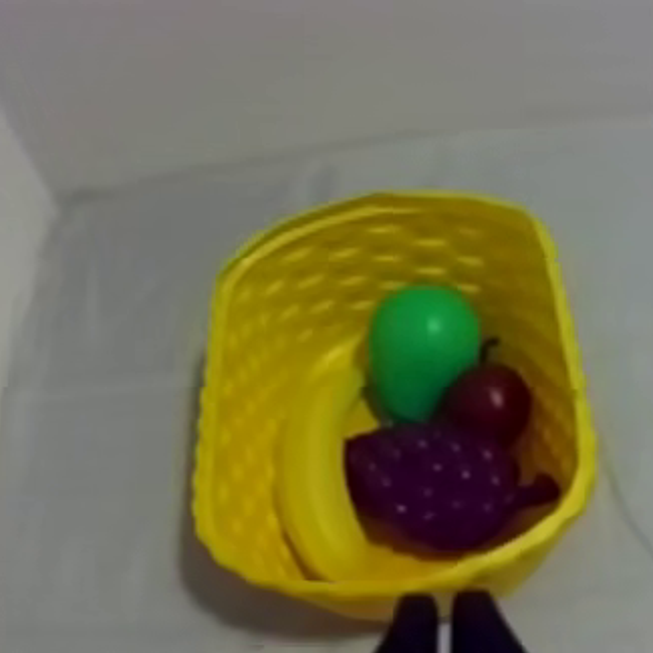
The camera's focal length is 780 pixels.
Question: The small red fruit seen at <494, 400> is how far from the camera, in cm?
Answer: It's about 43.0 cm away.

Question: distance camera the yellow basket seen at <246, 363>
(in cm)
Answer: The camera is 42.0 cm from the yellow basket seen at <246, 363>.

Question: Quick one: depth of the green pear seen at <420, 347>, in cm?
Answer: Maybe 44.4 cm.

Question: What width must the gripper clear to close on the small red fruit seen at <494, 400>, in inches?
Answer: Roughly 1.8 in.

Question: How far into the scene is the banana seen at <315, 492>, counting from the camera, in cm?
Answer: 42.6 cm or so.

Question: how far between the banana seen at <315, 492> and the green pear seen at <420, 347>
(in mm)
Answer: approx 101 mm

